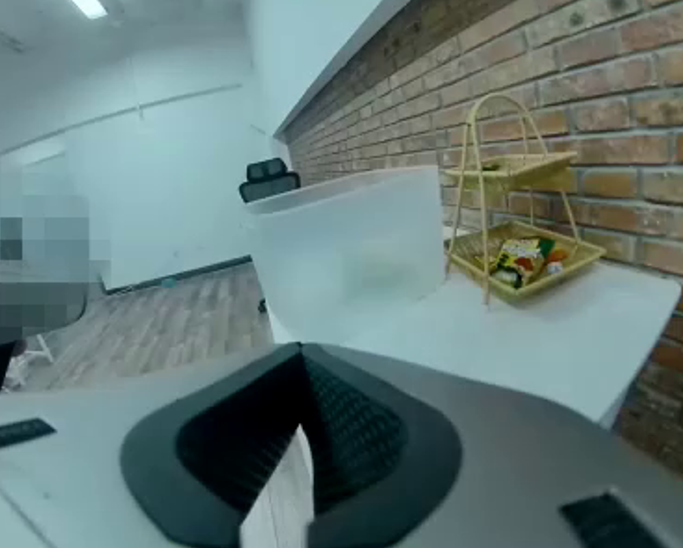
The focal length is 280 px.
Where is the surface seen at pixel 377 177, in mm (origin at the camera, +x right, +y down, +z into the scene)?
(94, -234, 664)

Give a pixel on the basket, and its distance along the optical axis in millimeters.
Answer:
(349,246), 427 millimeters

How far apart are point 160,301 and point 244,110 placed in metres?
2.23

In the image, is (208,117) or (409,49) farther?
(208,117)

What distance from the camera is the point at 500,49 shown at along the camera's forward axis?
447 millimetres

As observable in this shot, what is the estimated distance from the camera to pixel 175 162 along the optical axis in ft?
8.31

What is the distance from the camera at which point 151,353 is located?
1741 mm

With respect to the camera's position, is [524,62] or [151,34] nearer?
[524,62]

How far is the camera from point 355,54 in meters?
0.94

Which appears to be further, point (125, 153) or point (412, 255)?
point (125, 153)

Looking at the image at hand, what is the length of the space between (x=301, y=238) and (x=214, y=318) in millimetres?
2017

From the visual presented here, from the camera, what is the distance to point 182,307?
236.2 cm

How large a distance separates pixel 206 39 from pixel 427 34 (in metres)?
2.95

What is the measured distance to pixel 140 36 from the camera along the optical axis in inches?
73.14

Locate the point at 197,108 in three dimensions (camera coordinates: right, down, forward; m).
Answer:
(-1.542, -1.726, 2.385)

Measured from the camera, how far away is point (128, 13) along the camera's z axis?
1572 mm

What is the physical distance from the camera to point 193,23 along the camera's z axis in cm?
199.2

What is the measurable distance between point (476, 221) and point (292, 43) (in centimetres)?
134.7
